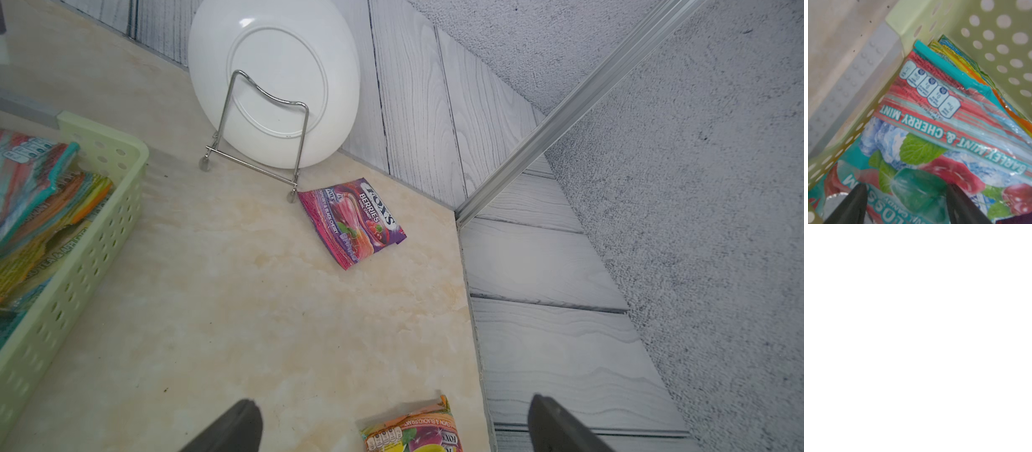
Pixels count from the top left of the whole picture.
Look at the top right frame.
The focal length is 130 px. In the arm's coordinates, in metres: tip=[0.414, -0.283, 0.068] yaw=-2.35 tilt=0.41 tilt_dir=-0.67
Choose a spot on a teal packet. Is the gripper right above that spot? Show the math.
Teal packet: at (933, 148)
Spot straight below the gripper: (902, 188)
Offset right in the image: about 0.019 m
Offset up in the image: about 0.032 m
Image right, in the arm's axes = (cos(yaw), sin(yaw)) = (cos(-2.35), sin(-2.35)) = (-0.703, -0.711)
Image up, in the arm's axes = (-sin(yaw), cos(yaw)) = (0.711, -0.703)
Move = offset right * image right + offset up * image up = 0.019 * (-0.703, -0.711) + 0.032 * (0.711, -0.703) = (0.009, -0.036) m
New position = tip + move = (0.414, -0.283) + (0.009, -0.036) = (0.423, -0.319) m
Distance to move = sqrt(0.009^2 + (-0.036)^2) = 0.037 m
Lined up (within 0.02 m)? 0.037 >= 0.02, so no
